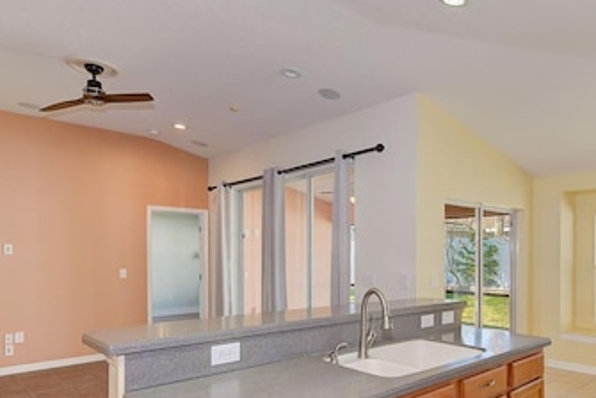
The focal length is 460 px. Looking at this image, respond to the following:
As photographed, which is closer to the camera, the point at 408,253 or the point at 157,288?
the point at 408,253

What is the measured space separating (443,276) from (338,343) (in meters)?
2.12

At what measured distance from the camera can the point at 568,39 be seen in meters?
2.84

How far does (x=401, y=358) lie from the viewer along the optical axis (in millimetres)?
2537

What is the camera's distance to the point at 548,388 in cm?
433

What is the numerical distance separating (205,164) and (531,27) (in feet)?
18.5

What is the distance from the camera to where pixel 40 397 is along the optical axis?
4.82 meters

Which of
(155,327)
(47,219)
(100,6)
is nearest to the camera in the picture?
(155,327)

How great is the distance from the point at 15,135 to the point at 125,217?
59.2 inches

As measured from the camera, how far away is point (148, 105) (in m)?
5.12

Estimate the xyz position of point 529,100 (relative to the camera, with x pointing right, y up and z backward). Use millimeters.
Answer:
(1979, 831, -3810)

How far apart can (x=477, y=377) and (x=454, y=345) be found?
1.42 feet

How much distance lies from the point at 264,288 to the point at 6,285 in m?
2.93

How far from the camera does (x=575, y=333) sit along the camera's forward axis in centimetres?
503

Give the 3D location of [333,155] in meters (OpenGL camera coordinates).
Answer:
(0.42, 0.44, -5.05)

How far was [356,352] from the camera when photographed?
2.36m

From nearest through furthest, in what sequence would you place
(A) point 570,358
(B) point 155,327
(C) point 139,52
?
1. (B) point 155,327
2. (C) point 139,52
3. (A) point 570,358

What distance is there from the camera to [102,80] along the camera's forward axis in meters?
4.78

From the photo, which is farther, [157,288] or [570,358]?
[157,288]

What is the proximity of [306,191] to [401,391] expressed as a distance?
3.91 metres

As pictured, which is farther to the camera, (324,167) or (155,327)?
(324,167)

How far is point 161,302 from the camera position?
8.34 meters

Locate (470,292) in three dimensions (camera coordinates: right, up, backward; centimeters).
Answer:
(194, -105, -487)
